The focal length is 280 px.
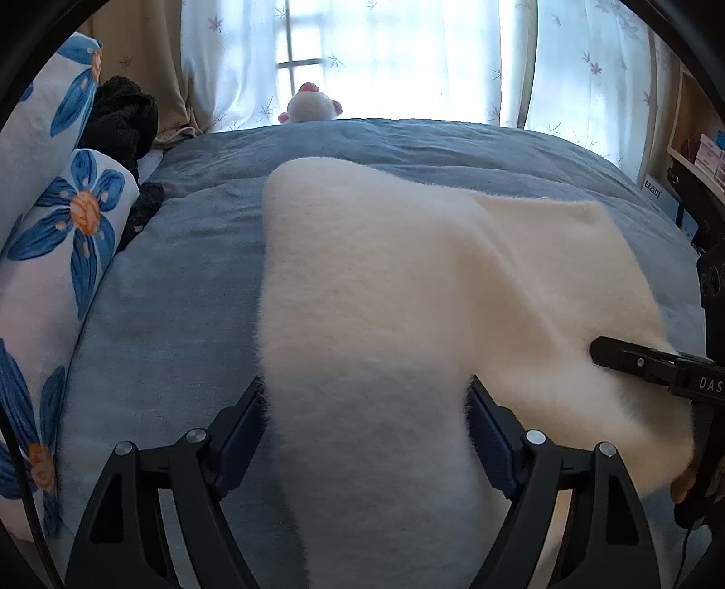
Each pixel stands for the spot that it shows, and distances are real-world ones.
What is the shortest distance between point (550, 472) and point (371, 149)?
0.552 m

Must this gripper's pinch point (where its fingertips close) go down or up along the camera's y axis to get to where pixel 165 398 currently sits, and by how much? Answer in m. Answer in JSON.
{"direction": "down", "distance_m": 0.042}

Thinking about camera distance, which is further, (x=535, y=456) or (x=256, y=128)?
(x=256, y=128)

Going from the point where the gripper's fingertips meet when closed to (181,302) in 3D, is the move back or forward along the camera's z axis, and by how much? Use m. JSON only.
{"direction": "forward", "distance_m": 0.114}

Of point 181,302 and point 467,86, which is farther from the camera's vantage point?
point 467,86

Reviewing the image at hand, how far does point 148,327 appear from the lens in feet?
0.747

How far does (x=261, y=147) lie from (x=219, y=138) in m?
0.246

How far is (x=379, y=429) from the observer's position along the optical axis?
0.274 ft

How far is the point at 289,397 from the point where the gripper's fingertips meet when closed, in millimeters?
47

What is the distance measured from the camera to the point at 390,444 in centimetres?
8.2

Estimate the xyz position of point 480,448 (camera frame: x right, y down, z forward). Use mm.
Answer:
(43, 51, 84)

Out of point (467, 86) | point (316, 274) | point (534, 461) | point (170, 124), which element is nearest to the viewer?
point (534, 461)

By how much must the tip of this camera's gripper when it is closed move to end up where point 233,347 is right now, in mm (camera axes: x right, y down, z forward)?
(-106, -1, 84)

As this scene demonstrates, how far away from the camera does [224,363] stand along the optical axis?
20.6 cm

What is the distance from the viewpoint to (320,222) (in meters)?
0.133

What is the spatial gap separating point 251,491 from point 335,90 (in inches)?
38.25

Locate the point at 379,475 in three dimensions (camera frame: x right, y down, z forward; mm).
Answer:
(6, 54, 78)

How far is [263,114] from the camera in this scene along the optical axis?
0.690 metres

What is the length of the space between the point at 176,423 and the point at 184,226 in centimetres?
28.0

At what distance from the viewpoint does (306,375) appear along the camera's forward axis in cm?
9.1

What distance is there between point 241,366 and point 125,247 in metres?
0.338

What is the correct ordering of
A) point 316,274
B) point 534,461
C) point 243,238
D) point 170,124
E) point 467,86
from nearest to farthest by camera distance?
point 534,461 → point 316,274 → point 243,238 → point 170,124 → point 467,86

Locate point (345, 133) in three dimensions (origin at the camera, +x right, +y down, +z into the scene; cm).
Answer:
(-3.6, -39.3, 54.2)

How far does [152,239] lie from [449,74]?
90.7 centimetres

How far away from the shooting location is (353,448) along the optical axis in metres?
0.081

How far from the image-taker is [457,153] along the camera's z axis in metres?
0.471

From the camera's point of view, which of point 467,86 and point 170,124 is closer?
point 170,124
